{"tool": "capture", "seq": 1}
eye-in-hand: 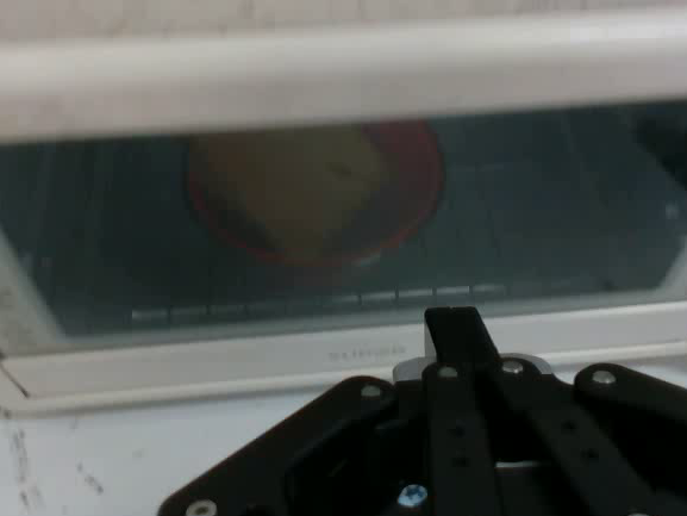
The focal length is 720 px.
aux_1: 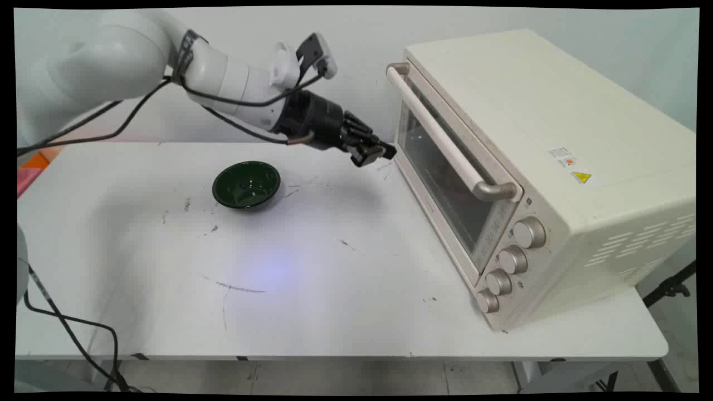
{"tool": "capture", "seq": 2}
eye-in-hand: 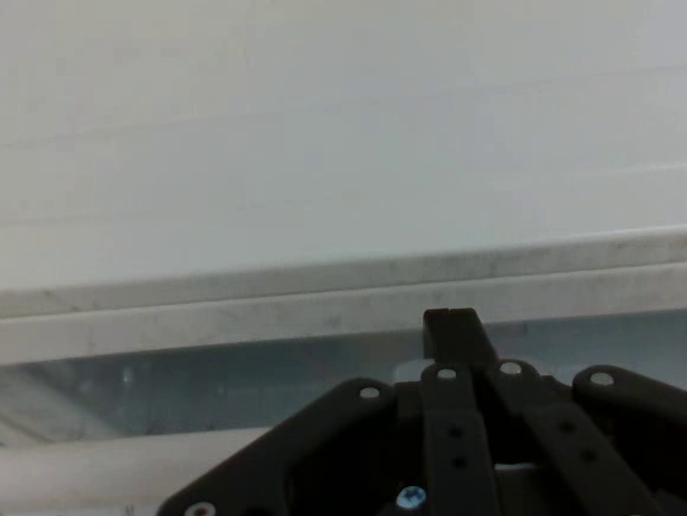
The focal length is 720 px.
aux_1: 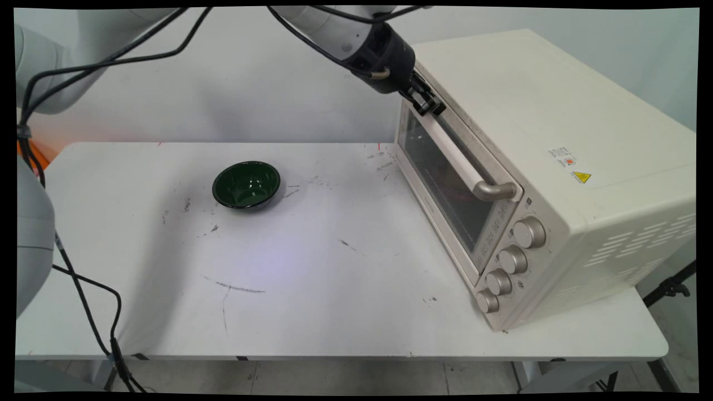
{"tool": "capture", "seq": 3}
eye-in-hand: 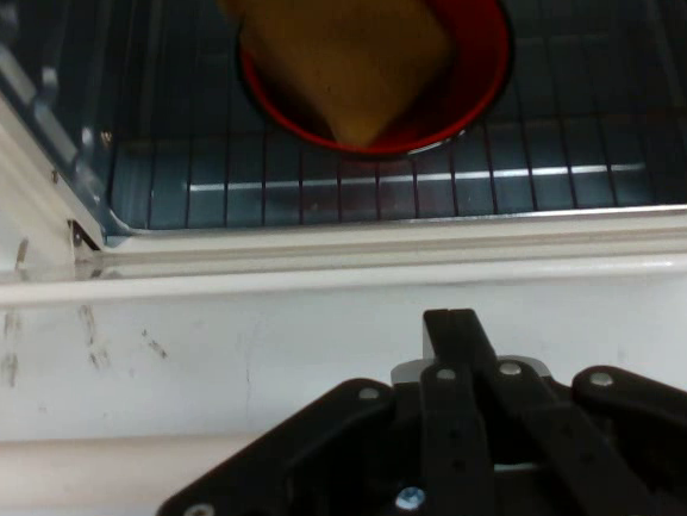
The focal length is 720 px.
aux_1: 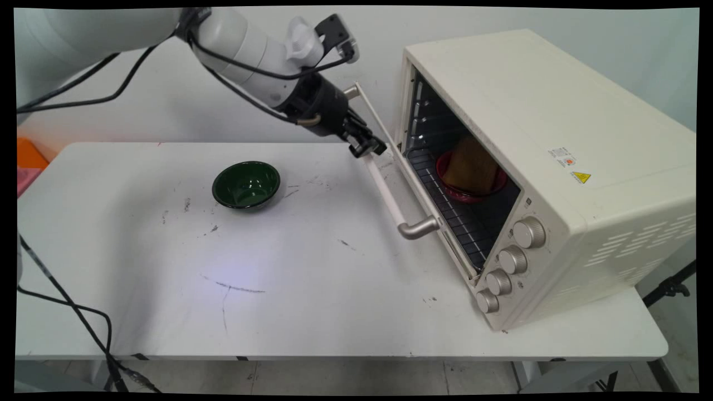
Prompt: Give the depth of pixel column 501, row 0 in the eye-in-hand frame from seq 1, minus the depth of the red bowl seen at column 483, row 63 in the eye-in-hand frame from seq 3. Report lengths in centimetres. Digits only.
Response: -16.2

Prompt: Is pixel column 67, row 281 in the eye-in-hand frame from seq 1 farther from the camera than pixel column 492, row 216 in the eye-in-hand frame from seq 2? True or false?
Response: True.

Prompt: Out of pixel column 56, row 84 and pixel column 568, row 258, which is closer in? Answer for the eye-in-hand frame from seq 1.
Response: pixel column 56, row 84

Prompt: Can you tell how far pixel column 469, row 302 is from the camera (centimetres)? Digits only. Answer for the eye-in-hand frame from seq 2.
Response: 21.8

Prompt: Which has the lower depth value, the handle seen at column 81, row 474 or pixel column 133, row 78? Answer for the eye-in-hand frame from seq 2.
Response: handle seen at column 81, row 474

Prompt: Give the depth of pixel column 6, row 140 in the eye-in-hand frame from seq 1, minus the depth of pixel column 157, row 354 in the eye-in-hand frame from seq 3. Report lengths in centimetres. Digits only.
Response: -25.6

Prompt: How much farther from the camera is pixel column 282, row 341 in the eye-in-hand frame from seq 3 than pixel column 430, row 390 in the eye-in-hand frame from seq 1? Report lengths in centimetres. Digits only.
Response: 31.7

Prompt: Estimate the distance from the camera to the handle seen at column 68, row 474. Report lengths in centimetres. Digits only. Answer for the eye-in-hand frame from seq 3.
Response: 40.4

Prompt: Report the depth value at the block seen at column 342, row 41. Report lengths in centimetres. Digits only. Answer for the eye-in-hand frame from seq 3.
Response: 40.3

